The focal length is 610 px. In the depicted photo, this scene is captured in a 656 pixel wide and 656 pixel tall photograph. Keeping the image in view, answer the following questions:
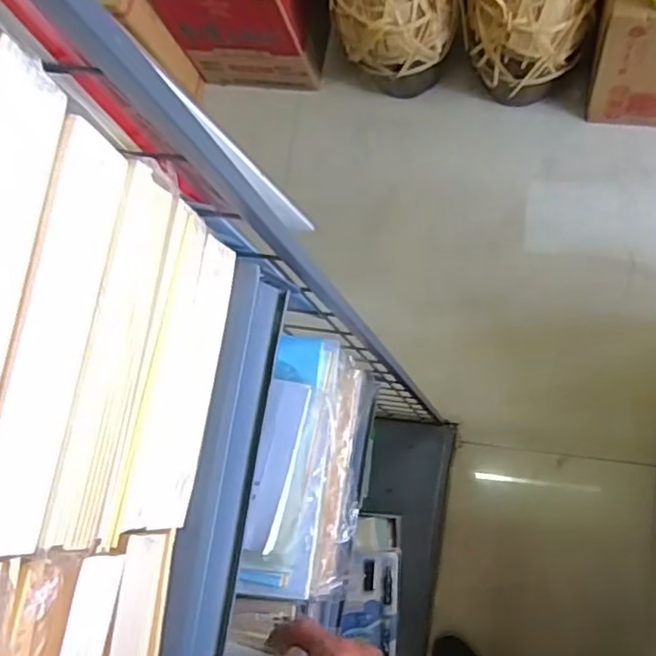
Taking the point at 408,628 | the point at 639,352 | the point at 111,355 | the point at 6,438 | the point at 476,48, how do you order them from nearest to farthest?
the point at 6,438 → the point at 111,355 → the point at 408,628 → the point at 639,352 → the point at 476,48

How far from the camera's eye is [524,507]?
1032 mm

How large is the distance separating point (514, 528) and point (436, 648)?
0.841 ft

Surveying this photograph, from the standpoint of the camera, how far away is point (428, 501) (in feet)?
3.087

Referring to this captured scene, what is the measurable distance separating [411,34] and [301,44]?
0.240m

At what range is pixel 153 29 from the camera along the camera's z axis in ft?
4.100

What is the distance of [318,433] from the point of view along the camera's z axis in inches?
19.26

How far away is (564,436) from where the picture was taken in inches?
40.73

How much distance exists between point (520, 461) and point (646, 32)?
726mm

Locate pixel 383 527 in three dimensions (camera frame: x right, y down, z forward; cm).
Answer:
(8.5, 30.5, 88.1)

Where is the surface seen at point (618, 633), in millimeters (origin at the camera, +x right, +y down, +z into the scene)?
(500, 527, 909)

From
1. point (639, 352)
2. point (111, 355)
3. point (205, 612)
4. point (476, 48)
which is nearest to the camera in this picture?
point (111, 355)

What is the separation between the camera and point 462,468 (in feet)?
3.520

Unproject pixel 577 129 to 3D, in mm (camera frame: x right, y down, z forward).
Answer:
(492, -379, 1183)

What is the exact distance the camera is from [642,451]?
3.188ft

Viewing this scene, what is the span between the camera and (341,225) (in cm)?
126.8

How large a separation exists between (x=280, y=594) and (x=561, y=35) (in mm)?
987

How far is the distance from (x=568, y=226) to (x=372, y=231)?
1.240ft

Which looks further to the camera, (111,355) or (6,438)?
(111,355)

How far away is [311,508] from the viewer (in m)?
0.468

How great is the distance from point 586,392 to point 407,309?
0.369m

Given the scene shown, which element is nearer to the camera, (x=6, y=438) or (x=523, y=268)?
(x=6, y=438)

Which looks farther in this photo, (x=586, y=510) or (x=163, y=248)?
(x=586, y=510)
